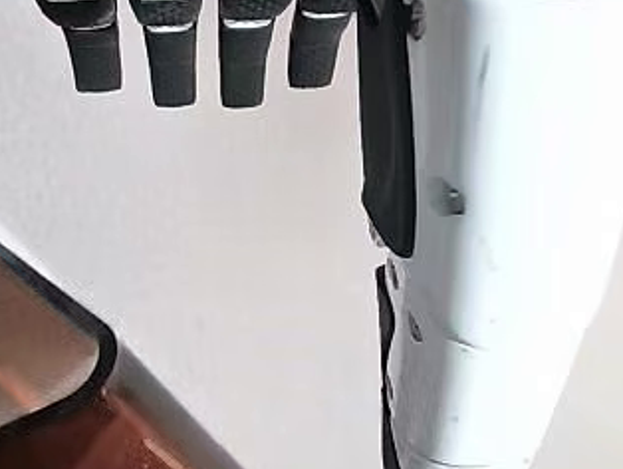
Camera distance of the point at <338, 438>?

108.1 centimeters.

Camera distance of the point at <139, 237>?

68.5 centimeters.

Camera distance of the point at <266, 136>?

81.3 centimeters.

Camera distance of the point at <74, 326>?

29.9 centimeters.

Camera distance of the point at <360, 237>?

103.3 centimeters.

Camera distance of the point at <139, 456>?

30.3 centimeters.

